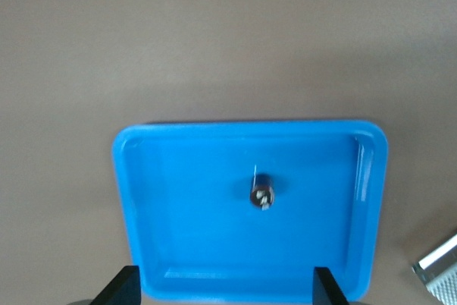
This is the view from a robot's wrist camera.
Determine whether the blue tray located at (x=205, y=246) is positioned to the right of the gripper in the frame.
No
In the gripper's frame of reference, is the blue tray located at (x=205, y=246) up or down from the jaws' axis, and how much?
0.071 metres down
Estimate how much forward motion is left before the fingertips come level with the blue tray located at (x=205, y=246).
Approx. 0.264 metres
